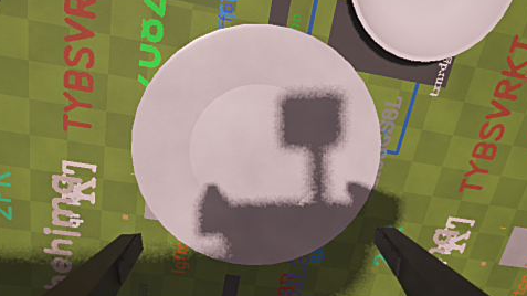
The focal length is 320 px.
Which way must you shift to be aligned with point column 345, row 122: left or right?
With the gripper as reference, point column 345, row 122 sits to the right.
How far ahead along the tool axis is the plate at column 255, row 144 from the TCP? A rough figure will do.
The fingertips would draw level with the plate at column 255, row 144 after a forward move of 0.13 m.
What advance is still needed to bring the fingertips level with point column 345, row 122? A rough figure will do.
Measured along the approach axis, the fingertips are short of point column 345, row 122 by 0.13 m.
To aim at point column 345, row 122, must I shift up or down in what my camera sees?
In image space, the end effector points at point column 345, row 122 after moving up.
